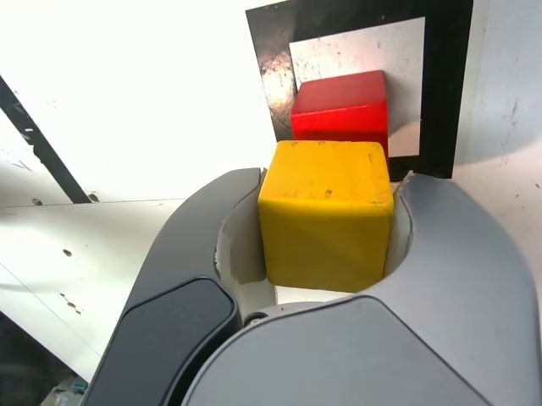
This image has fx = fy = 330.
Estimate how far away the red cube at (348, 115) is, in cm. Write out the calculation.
True size ≈ 3.9 cm
Endpoints: (291, 115), (386, 115)
Size in the image = 386 − 291 = 95 px
Distance from the camera = focal length × true size / size in the image = 330 × 3.9 / 95 = 13.5 cm
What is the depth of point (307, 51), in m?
0.163
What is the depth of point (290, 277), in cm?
11.4
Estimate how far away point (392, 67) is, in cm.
15.9
